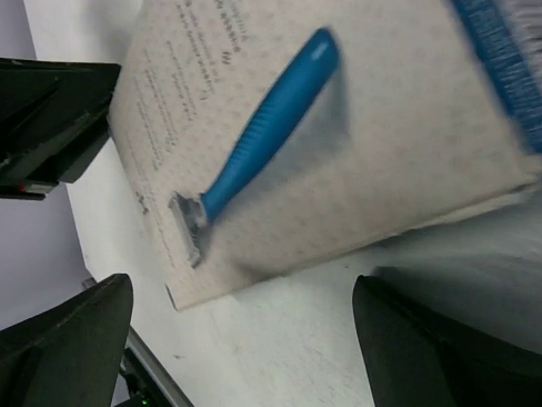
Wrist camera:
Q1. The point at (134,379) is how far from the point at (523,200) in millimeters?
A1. 483 millimeters

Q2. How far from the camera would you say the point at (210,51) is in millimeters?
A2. 133 millimeters

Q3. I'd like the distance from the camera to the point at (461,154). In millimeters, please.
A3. 78 millimeters

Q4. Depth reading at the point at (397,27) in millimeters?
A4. 82 millimeters

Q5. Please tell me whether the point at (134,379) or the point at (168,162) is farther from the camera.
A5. the point at (134,379)

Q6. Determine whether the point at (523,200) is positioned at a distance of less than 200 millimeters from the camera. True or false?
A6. true

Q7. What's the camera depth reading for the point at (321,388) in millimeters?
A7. 191 millimeters

